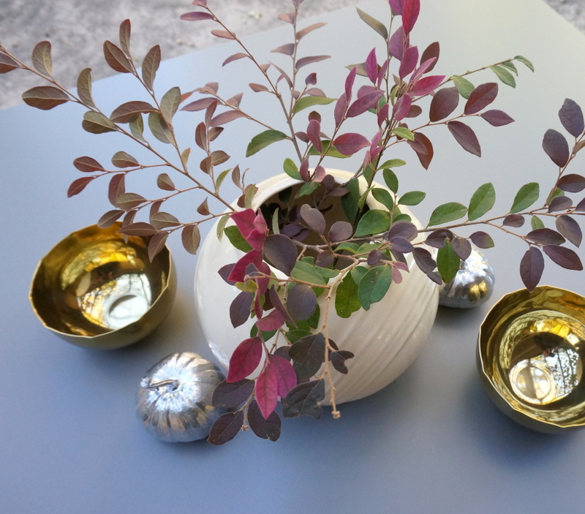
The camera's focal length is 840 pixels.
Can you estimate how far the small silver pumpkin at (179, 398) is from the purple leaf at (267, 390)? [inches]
9.4
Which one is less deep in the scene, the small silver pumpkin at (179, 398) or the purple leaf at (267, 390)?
purple leaf
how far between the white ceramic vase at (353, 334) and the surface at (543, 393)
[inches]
9.2
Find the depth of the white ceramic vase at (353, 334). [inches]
26.0
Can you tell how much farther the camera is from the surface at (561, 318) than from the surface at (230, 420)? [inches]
8.2
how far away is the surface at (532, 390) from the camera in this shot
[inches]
31.1
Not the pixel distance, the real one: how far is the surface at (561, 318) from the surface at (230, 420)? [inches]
14.6
